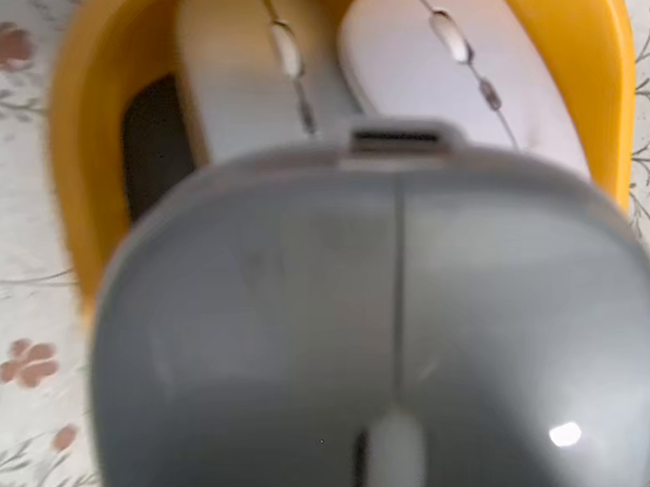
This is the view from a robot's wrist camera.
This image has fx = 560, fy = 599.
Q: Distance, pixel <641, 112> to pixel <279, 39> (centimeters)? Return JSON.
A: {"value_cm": 19.0}
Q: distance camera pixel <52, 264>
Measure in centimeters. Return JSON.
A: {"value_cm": 18.3}
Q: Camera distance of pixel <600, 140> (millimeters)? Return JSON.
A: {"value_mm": 171}
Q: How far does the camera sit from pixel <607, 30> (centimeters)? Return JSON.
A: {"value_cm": 15.8}
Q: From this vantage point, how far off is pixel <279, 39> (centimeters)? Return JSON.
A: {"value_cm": 14.9}
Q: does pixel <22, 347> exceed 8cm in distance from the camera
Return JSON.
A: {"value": true}
